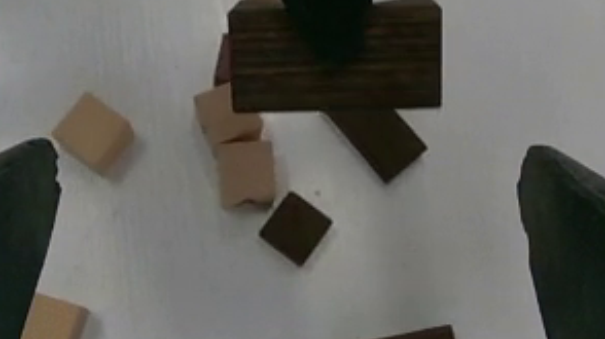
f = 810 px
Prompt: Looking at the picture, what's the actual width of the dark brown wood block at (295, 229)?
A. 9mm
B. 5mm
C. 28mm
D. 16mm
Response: C

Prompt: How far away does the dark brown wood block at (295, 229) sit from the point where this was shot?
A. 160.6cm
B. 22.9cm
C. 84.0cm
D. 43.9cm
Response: D

